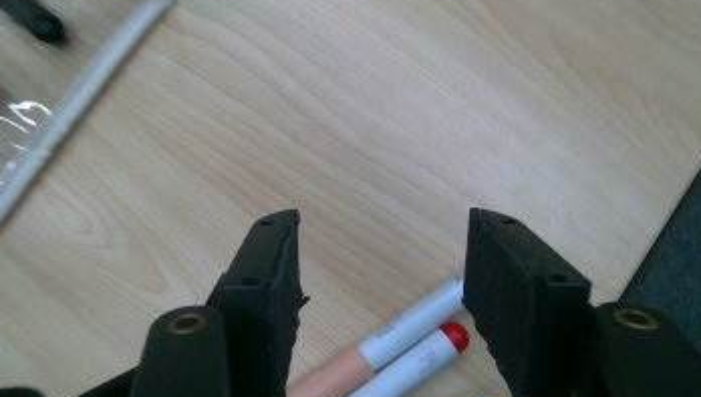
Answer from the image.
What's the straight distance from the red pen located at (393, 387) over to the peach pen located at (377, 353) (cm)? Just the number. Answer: 1.7
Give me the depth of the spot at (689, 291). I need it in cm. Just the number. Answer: 84.9
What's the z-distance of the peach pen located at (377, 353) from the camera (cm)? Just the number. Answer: 20.5
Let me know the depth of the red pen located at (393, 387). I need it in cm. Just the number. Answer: 19.9
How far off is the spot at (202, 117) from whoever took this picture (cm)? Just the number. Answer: 23.4
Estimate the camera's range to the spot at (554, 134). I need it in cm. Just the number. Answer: 23.5
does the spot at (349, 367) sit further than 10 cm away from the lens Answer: Yep.
